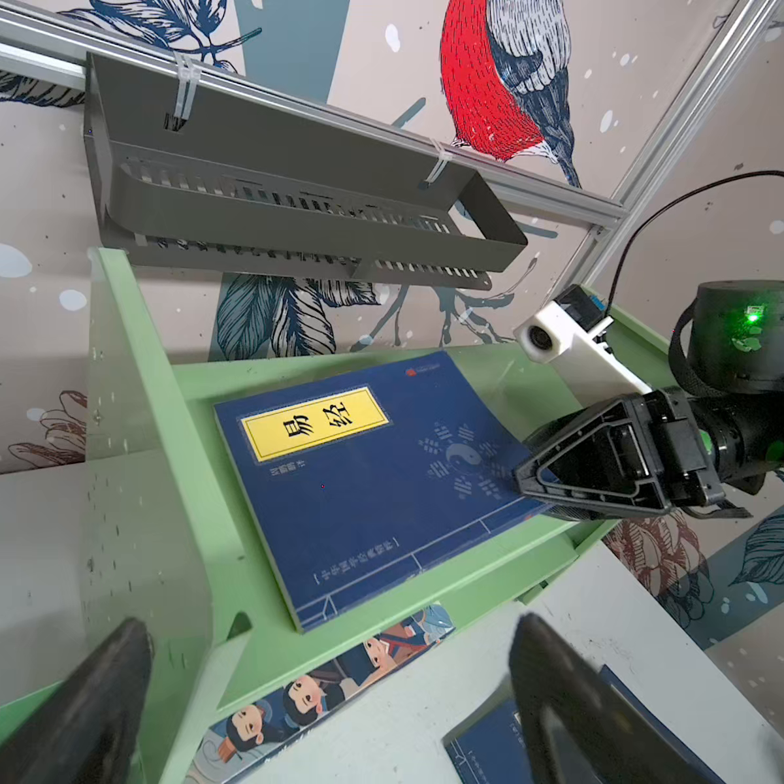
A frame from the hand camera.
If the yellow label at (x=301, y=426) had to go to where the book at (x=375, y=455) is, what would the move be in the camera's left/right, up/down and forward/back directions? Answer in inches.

Right 1.8 inches, down 0.7 inches, back 0.0 inches

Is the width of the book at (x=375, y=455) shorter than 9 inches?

Yes

